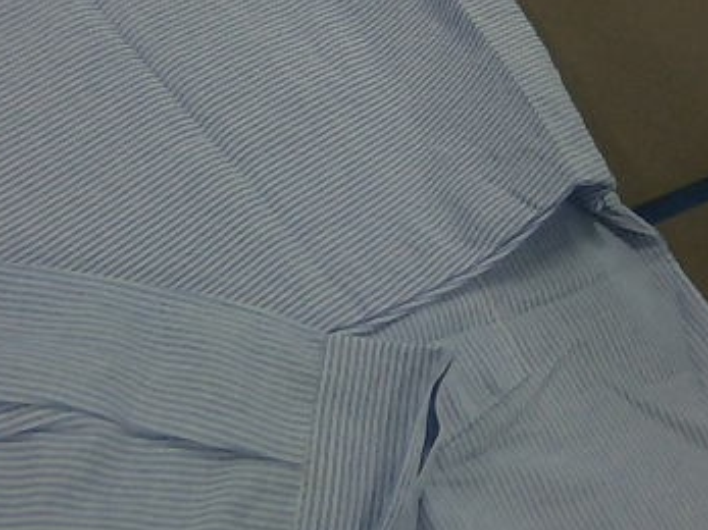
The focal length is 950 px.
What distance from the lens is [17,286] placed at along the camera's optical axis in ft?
0.94

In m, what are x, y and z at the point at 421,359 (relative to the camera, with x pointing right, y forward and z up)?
(0.021, 0.299, -0.030)

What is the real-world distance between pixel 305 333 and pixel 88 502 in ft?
0.27

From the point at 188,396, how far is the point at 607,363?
0.494ft

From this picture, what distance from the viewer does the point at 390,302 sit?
0.32 meters

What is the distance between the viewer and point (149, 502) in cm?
26.1

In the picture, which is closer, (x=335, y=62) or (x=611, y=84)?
(x=335, y=62)

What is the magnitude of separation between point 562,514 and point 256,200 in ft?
0.48

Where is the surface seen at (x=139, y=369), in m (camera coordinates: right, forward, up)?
(-0.063, 0.279, -0.031)

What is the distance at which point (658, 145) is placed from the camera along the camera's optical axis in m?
0.40

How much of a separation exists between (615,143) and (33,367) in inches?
9.68

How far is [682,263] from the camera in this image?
370 mm

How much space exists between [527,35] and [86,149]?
177mm

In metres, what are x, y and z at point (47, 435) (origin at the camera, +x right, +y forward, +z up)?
(-0.084, 0.263, -0.047)

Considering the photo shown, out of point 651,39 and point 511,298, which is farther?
point 651,39

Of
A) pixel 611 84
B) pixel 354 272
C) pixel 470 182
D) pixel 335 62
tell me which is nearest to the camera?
pixel 354 272

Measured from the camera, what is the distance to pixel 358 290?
0.32 metres

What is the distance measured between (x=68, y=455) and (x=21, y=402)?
0.067 ft

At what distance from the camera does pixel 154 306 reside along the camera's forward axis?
0.959 feet

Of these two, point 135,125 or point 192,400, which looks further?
point 135,125

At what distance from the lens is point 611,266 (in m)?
0.35

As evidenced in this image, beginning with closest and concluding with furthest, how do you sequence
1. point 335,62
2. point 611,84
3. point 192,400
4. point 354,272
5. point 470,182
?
point 192,400 < point 354,272 < point 470,182 < point 335,62 < point 611,84

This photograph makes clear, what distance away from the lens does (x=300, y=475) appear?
0.27 meters
